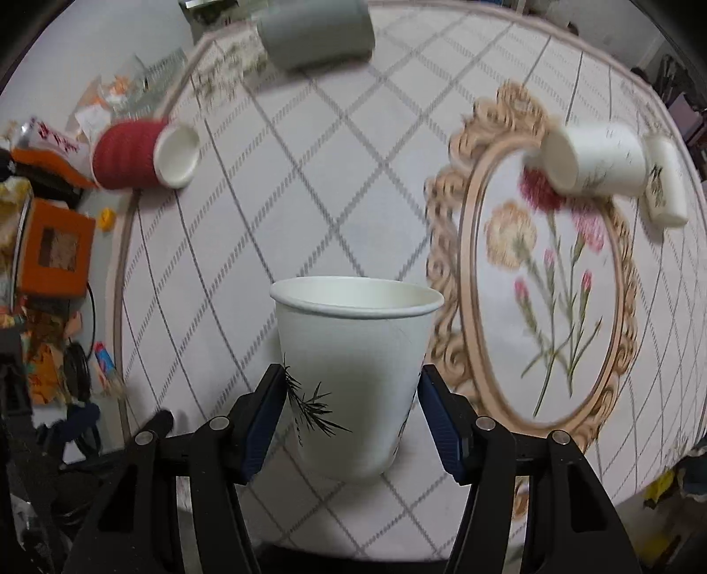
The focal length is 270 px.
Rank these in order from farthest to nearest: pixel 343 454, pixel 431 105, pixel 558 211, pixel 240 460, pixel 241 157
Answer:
pixel 241 157 > pixel 431 105 > pixel 558 211 > pixel 343 454 > pixel 240 460

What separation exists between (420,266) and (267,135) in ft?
0.588

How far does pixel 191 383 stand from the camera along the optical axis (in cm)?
20.0

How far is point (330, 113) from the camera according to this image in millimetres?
201

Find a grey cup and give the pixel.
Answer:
[316,32]

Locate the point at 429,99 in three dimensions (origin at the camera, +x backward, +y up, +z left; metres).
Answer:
(-0.189, 0.181, -0.070)

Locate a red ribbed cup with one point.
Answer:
(136,155)

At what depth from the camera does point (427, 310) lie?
0.090 metres

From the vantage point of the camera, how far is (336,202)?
0.193 metres

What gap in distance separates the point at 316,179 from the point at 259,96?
14.0 centimetres

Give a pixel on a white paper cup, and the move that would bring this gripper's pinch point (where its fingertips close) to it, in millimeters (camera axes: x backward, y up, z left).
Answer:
(356, 366), offset (44, 16, -1)

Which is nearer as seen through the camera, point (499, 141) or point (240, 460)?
point (240, 460)

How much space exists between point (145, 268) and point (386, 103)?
281 millimetres

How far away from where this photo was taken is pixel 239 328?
196 mm

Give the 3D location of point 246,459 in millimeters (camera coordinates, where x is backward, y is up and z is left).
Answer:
(-63, -45, 29)

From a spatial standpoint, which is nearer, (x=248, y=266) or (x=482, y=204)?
(x=482, y=204)

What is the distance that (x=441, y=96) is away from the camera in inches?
7.38

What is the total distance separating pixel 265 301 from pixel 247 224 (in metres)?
0.066

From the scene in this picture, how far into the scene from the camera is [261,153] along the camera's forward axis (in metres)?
0.207

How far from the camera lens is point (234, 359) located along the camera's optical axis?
0.640ft
